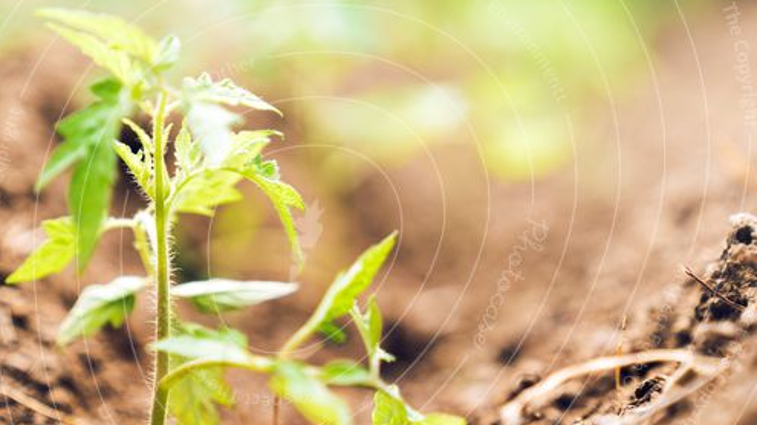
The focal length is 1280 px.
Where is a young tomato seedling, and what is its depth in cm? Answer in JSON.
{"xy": [205, 184], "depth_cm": 32.6}
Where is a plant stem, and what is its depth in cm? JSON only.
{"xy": [161, 363], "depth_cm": 34.4}
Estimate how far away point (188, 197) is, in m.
0.327
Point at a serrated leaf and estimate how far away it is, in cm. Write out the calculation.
Location: (94, 164)
Endpoints: (81, 268), (104, 81)
Size in pixels = sqrt((104 - 81)^2 + (268 - 81)^2) = 188 px
Physical size: about 4.2 cm
Distance = focal length * physical size / size in pixels = 1280 * 4.2 / 188 = 28.6 cm
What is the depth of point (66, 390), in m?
0.411
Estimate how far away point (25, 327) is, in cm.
42.2
